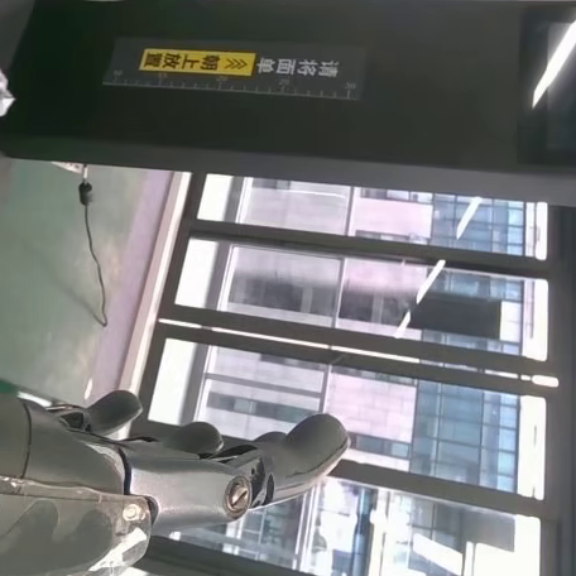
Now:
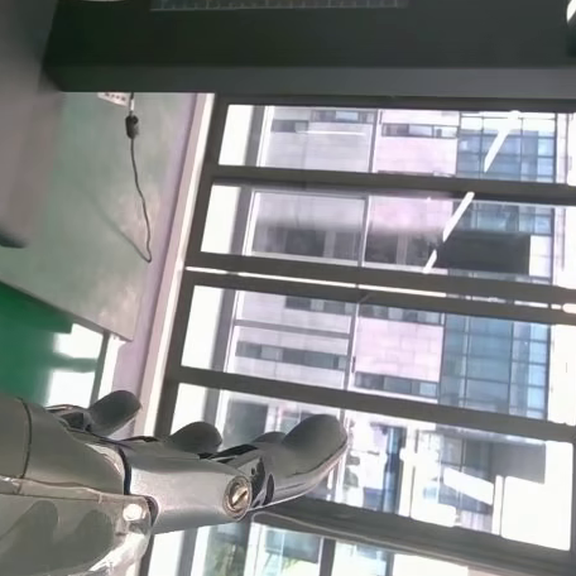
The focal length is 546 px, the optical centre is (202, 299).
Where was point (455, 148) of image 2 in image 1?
[430, 214]
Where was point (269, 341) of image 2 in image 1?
[242, 394]
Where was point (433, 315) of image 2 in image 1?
[406, 379]
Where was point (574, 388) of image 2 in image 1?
[541, 460]
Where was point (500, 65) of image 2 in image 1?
[452, 166]
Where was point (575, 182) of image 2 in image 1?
[542, 256]
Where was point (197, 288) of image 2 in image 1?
[169, 341]
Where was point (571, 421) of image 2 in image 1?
[539, 494]
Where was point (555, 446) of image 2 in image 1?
[523, 520]
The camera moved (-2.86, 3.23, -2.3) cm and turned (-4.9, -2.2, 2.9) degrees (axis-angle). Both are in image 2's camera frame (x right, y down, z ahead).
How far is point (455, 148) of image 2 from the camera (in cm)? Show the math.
Same point in image 1: (430, 214)
Lens distortion: small
Without the rotation = (430, 214) rotated by (4.9, 2.2, -2.9) degrees = (454, 151)
Parallax in y = 151 - 148 = 3 px, too small to triangulate
Depth by eye: about 277.1 cm
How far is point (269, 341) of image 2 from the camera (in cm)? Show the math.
Same point in image 1: (242, 394)
Lens distortion: small
Without the rotation = (242, 394) rotated by (4.9, 2.2, -2.9) degrees = (266, 344)
Parallax in x = 266 - 269 = -3 px, too small to triangulate
Depth by eye: about 281.2 cm
